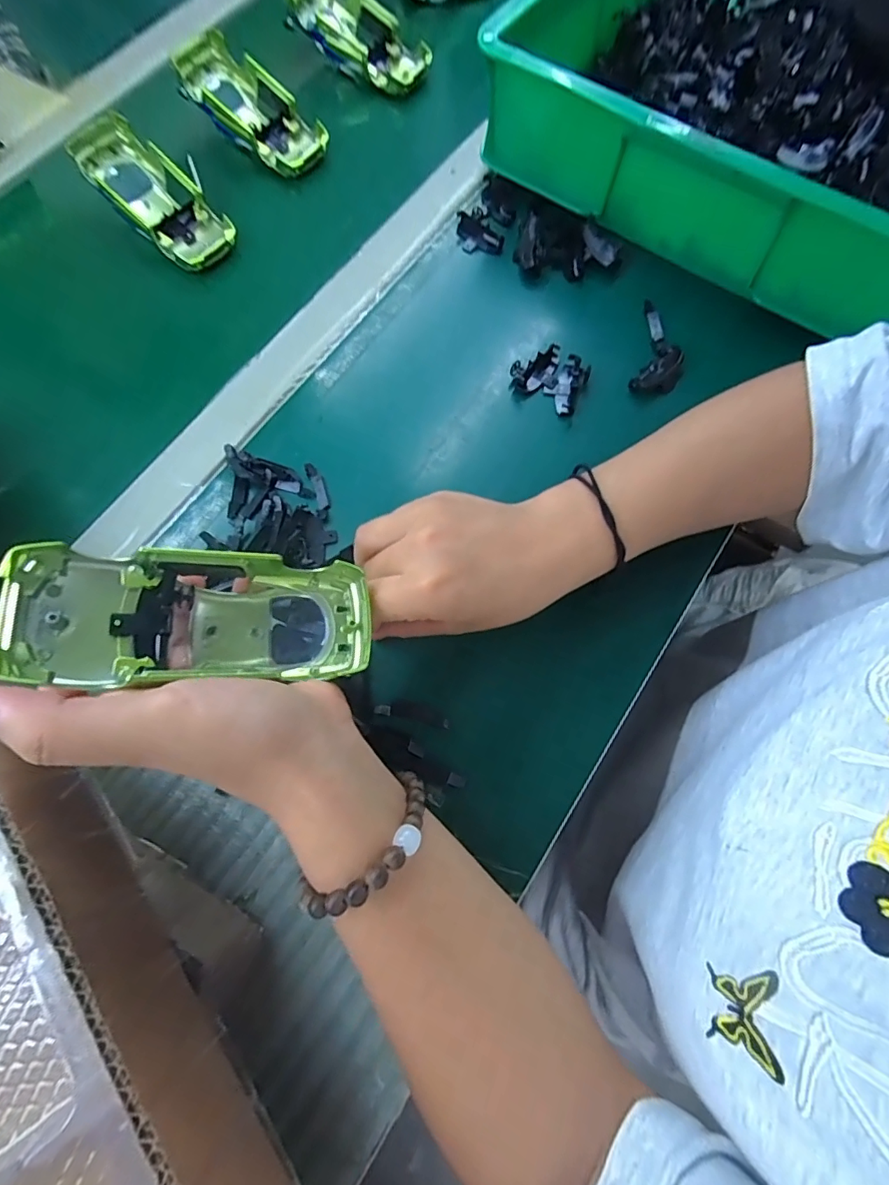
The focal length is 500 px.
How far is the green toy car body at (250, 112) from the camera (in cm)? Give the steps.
Endpoints: (185, 47), (315, 167)
Physical size: about 14.8 cm
Apparent size = sqrt((315 - 185)^2 + (167 - 47)^2) = 177 px
Depth = focal length * physical size / apparent size = 500 * 14.8 / 177 = 41.8 cm
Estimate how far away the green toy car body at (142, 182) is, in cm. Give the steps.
Endpoints: (91, 120), (228, 256)
Physical size: about 15.0 cm
Apparent size = sqrt((228 - 91)^2 + (256 - 120)^2) = 193 px
Depth = focal length * physical size / apparent size = 500 * 15.0 / 193 = 38.9 cm
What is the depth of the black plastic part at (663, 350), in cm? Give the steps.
Endpoints: (650, 301), (633, 394)
Physical size: about 6.7 cm
Apparent size = sqrt((650 - 633)^2 + (394 - 301)^2) = 95 px
Depth = focal length * physical size / apparent size = 500 * 6.7 / 95 = 35.3 cm
